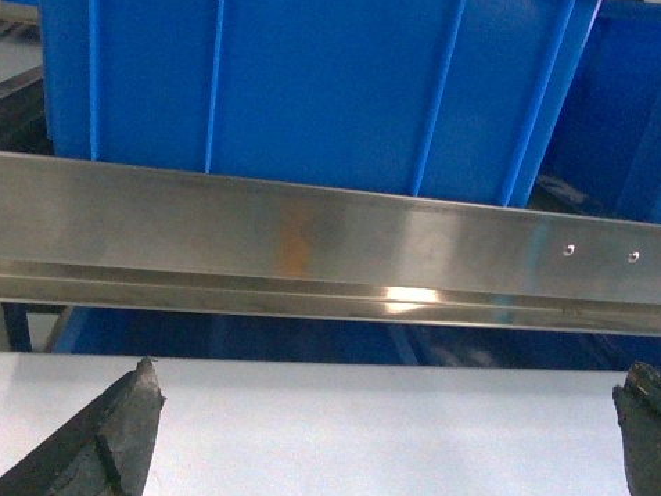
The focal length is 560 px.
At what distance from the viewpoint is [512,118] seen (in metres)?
0.357

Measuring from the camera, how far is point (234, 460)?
0.380 metres

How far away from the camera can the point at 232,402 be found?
1.390 ft

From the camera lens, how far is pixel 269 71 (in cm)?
32.2

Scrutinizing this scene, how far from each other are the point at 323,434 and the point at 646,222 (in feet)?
0.956

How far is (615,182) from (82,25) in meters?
0.409

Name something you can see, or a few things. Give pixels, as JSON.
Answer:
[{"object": "long steel rail", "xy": [326, 245]}]

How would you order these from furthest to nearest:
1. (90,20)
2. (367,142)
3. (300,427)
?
(300,427) > (367,142) > (90,20)

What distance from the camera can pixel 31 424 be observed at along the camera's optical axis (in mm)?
375

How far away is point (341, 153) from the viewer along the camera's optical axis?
35.0 cm

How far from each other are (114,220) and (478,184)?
0.774ft

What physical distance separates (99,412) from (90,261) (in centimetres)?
29.4

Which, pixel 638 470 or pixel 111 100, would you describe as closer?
pixel 638 470

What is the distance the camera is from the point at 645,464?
0.297 feet

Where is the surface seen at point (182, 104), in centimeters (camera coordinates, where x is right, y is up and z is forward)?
(-8.5, 8.2, 32.2)

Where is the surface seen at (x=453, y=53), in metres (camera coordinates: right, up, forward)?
(0.073, 0.116, 0.332)

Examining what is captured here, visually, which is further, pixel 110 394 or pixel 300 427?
pixel 300 427

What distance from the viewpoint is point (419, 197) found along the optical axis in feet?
1.200
